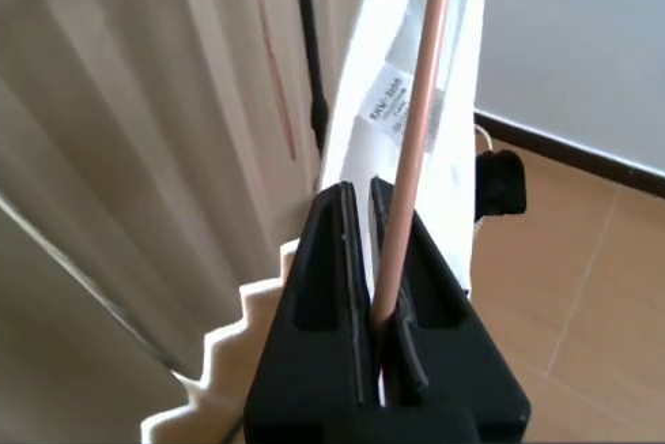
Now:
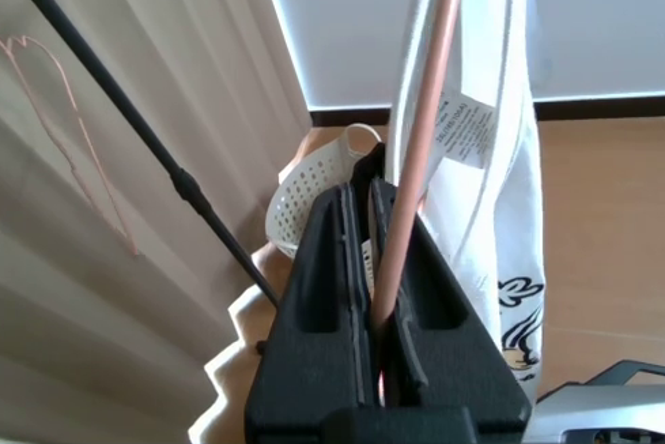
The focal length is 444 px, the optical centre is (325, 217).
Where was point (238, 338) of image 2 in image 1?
[279, 274]
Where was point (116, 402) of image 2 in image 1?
[163, 281]
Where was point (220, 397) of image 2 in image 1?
[243, 318]
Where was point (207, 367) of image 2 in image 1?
[242, 287]
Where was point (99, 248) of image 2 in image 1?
[208, 140]
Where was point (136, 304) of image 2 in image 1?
[213, 204]
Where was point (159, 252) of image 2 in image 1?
[252, 167]
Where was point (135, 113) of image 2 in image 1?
[313, 29]
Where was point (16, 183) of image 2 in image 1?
[171, 52]
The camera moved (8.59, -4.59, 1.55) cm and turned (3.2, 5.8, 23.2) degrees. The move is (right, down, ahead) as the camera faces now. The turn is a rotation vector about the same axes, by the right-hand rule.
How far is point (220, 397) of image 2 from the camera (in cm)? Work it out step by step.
In image 1: (243, 318)
Lens distortion: small
Corrected for the turn = (243, 318) rotated by (-3.2, -5.8, -23.2) degrees = (249, 380)
Disparity in x = 249 - 220 = 29 px
Pixels from centre = 249 - 325 = -76 px
Depth = (focal length * move right - pixels from centre * move ahead) / disparity = (444 * 8.59 - (-76) * 1.55) / 29 = (3813.96 - (-117.8)) / 29 = 3931.76 / 29 = 135.6 cm
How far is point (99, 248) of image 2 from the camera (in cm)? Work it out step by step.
In image 1: (208, 140)
Lens distortion: small
Corrected for the turn = (208, 140) rotated by (-3.2, -5.8, -23.2) degrees = (144, 225)
Disparity in x = 144 - 99 = 45 px
Pixels from centre = 144 - 325 = -181 px
Depth = (focal length * move right - pixels from centre * move ahead) / disparity = (444 * 8.59 - (-181) * 1.55) / 45 = (3813.96 - (-280.55)) / 45 = 4094.51 / 45 = 91.0 cm
